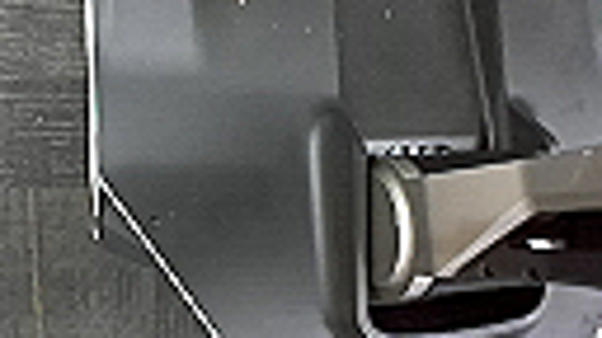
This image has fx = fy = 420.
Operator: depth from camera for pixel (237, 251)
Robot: 37.7 cm.
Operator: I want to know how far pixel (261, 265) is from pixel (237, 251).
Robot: 2.6 cm.
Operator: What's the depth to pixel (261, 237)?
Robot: 38.5 cm.
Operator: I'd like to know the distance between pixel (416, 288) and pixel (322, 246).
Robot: 9.2 cm.
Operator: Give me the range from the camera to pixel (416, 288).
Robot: 35.1 cm.
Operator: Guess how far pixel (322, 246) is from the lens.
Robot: 39.6 cm.
